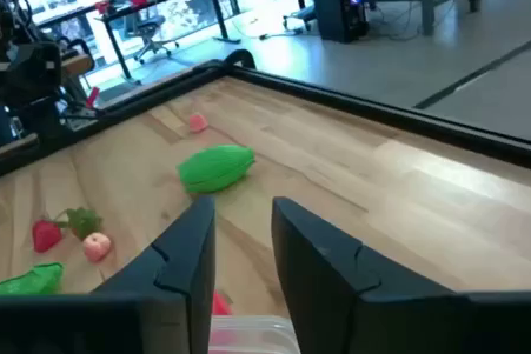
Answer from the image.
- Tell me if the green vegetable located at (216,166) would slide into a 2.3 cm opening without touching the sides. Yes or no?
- No
